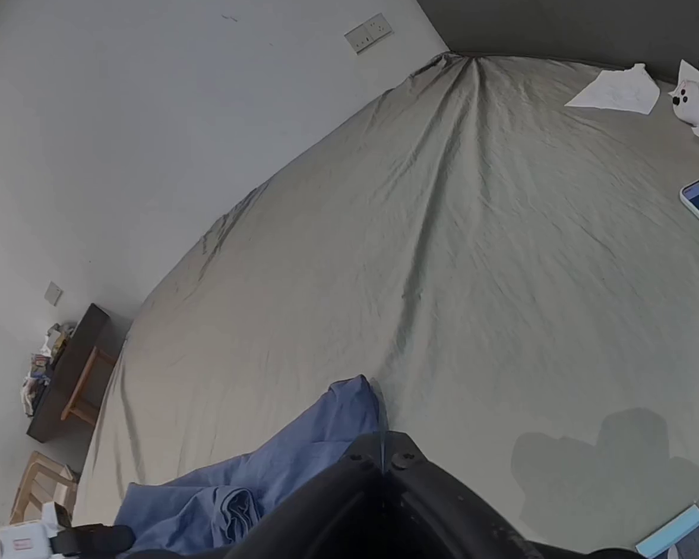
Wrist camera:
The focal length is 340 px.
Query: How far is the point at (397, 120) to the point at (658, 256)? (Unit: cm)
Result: Approximately 82.4 centimeters.
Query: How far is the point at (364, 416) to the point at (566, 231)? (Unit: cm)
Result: Approximately 30.1 centimeters.
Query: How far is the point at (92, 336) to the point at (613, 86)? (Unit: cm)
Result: Approximately 232.6 centimeters.
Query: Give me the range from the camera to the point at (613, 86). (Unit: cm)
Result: I'd estimate 40.3 centimeters.
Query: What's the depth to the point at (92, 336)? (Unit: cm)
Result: It's 154.6 centimeters away.
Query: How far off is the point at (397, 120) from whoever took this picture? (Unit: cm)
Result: 90.7 centimeters, roughly.
